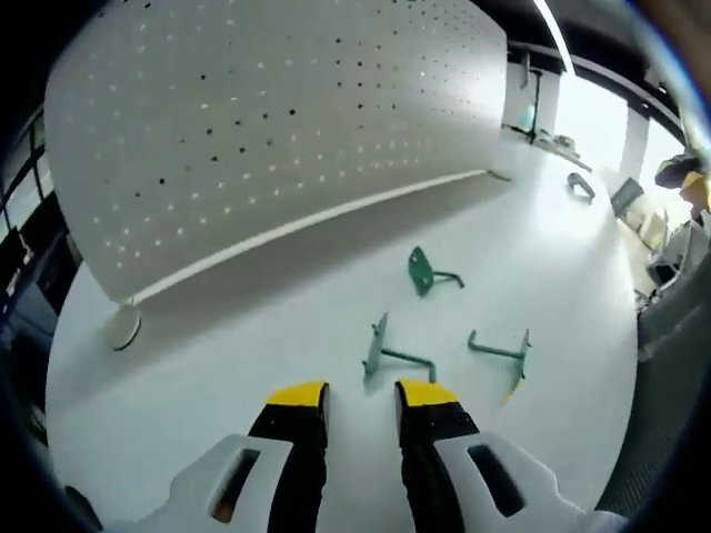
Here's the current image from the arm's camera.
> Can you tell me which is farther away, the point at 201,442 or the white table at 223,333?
white table at 223,333
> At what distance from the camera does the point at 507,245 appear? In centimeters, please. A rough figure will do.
23
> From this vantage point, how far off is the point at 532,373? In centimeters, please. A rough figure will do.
12
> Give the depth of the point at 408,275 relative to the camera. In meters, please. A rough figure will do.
0.19
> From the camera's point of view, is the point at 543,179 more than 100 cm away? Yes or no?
no
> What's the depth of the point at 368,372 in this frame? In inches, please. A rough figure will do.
5
